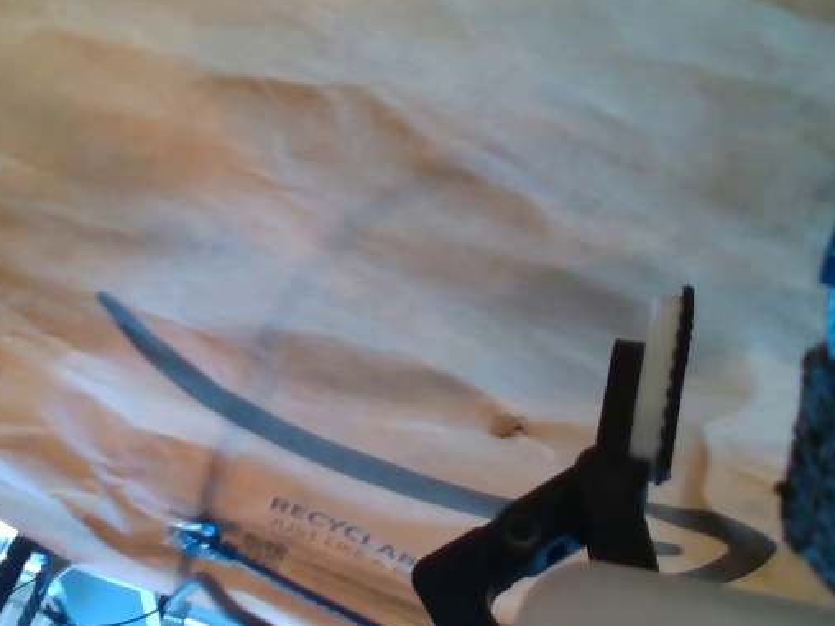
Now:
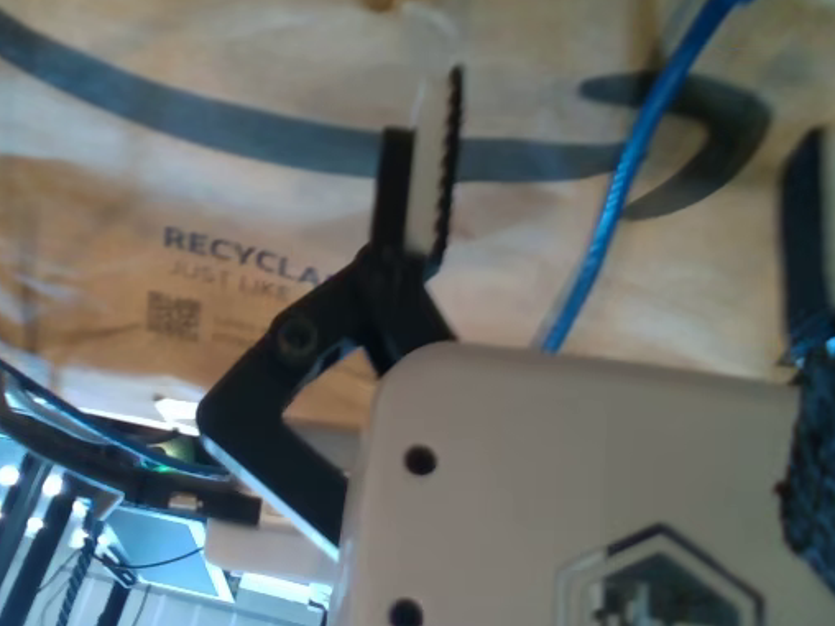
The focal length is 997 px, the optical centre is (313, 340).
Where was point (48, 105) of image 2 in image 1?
[213, 422]
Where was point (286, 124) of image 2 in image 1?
[405, 472]
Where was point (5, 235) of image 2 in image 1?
[136, 480]
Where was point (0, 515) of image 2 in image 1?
out of view
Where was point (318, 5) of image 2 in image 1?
[456, 424]
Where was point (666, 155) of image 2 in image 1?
[695, 554]
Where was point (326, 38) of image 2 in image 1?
[456, 440]
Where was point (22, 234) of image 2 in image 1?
[151, 482]
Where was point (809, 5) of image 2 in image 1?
hidden
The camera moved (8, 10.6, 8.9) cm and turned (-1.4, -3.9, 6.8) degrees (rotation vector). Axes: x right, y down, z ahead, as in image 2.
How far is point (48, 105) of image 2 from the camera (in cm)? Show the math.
Same point in image 1: (213, 422)
Lens distortion: small
Corrected for the turn = (213, 422) rotated by (1.4, 3.9, -6.8) degrees = (290, 404)
Disparity in y = 404 - 105 = 299 px
Pixels from centre = 404 - 340 = 64 px
Depth = (focal length × move down - pixels from centre × move ahead) / disparity = (997 × 10.6 - 64 × 8.9) / 299 = (10568.2 - 569.6) / 299 = 9998.6 / 299 = 33.4 cm
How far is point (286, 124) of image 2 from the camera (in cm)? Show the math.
Same point in image 1: (405, 472)
Lens distortion: small
Corrected for the turn = (405, 472) rotated by (1.4, 3.9, -6.8) degrees = (487, 433)
Disparity in y = 433 - 124 = 309 px
Pixels from centre = 433 - 340 = 93 px
Depth = (focal length × move down - pixels from centre × move ahead) / disparity = (997 × 10.6 - 93 × 8.9) / 309 = (10568.2 - 827.7) / 309 = 9740.5 / 309 = 31.5 cm
